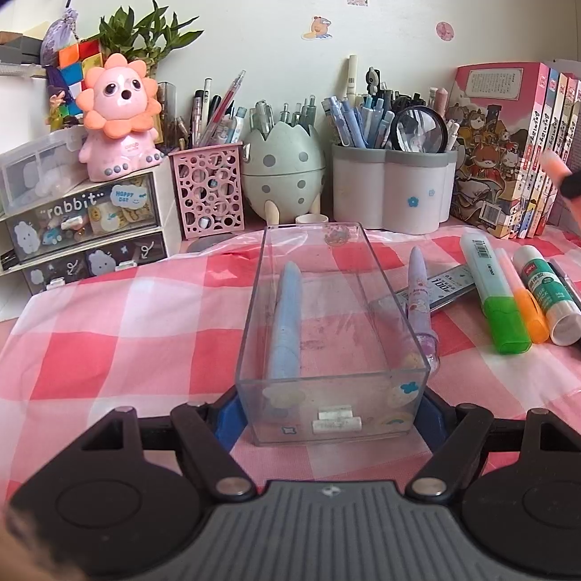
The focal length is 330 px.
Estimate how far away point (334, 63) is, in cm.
33.0
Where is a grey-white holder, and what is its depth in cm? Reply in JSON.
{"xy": [393, 183], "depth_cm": 30.8}
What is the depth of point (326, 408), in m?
0.118
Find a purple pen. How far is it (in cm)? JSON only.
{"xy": [419, 294], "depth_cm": 20.9}
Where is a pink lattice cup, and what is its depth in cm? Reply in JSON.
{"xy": [206, 189], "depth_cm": 31.5}
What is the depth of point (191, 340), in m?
0.193
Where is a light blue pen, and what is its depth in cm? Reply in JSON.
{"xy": [284, 308], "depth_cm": 19.9}
